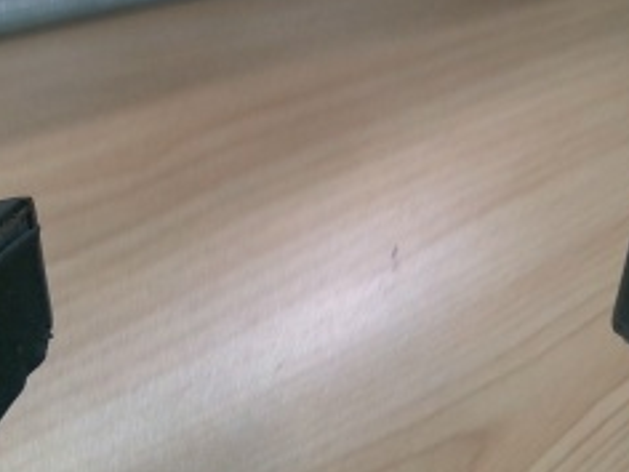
Estimate how far from the lens the spot at (297, 401) is. [inches]
=> 6.0 inches
Give the depth of the spot at (43, 134) relative to the camera. [inches]
=> 7.4 inches
Is the spot at (395, 9) or the spot at (497, 468) the nearer one?
=> the spot at (497, 468)
Estimate how far from the lens the spot at (155, 393) is. [inches]
=> 5.8 inches
Quick check: how far is the spot at (297, 401) from the spot at (155, 393)? [inches]
=> 1.4 inches
Quick one: the spot at (393, 358) or the spot at (390, 225), which is farther out from the camera?
=> the spot at (390, 225)
